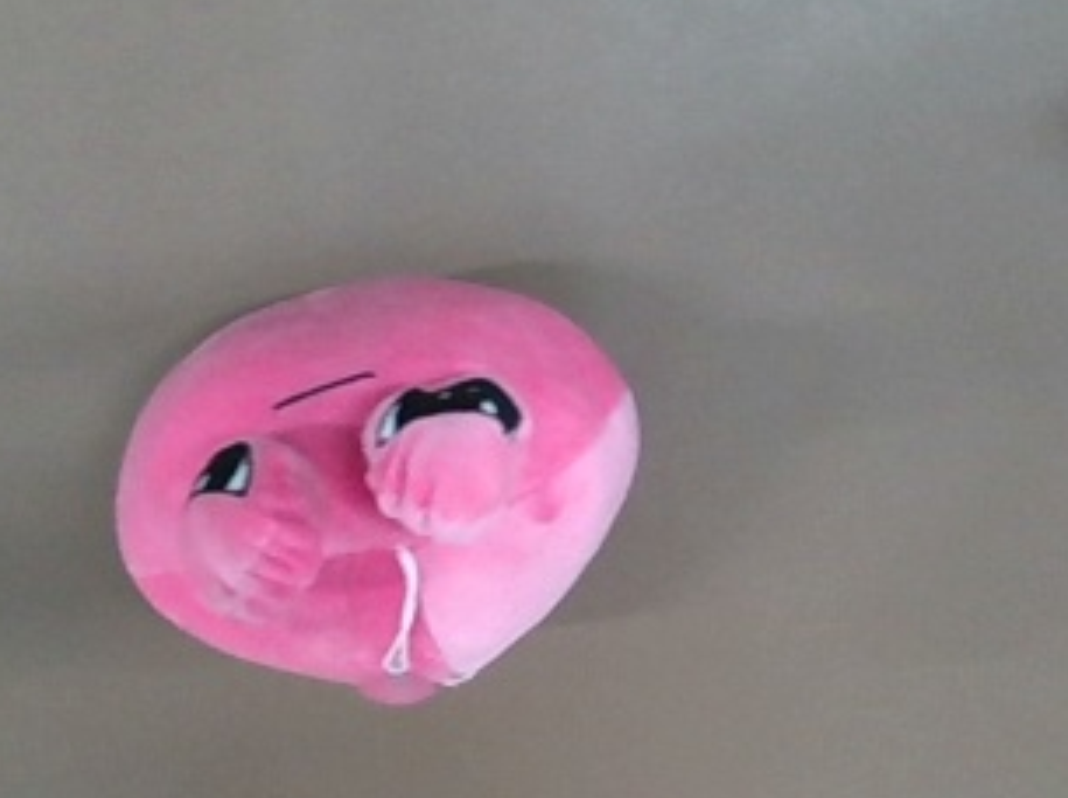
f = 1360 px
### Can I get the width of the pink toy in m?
approximately 0.157 m

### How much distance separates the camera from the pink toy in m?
approximately 0.384 m

